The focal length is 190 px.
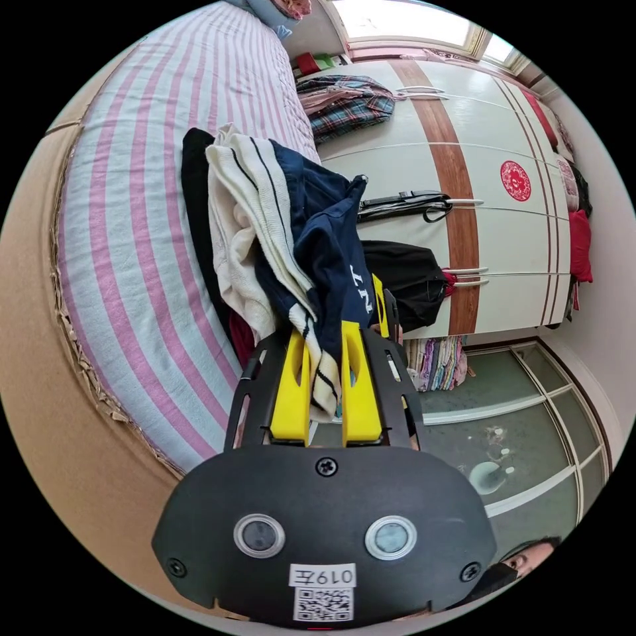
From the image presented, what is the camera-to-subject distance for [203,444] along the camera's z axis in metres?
0.100

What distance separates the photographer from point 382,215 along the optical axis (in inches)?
44.77

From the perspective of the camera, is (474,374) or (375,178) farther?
(474,374)

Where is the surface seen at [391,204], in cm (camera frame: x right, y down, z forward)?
(47.3, -81.6, 107.3)

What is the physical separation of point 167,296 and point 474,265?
164.9cm

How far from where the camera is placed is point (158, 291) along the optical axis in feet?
0.278

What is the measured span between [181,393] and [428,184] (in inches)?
63.12

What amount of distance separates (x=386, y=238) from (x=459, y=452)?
1873 mm

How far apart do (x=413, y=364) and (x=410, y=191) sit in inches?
54.95

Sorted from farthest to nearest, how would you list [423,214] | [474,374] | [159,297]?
[474,374], [423,214], [159,297]

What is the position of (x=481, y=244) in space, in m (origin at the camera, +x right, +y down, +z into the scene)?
(1.199, -0.592, 1.012)

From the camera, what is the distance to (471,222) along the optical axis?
3.218 ft

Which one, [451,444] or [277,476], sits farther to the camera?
[451,444]

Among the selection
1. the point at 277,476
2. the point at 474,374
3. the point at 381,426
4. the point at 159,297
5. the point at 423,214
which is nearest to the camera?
the point at 277,476

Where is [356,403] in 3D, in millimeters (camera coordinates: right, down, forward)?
(14, 33, 72)

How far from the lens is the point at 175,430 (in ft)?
0.275

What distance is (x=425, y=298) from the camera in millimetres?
1156

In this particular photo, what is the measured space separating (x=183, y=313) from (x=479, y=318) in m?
1.795

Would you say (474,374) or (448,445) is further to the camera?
(474,374)

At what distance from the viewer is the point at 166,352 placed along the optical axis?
9.0cm

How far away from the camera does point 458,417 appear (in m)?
1.377

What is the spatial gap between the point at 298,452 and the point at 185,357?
0.099 meters

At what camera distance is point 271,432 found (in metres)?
0.064
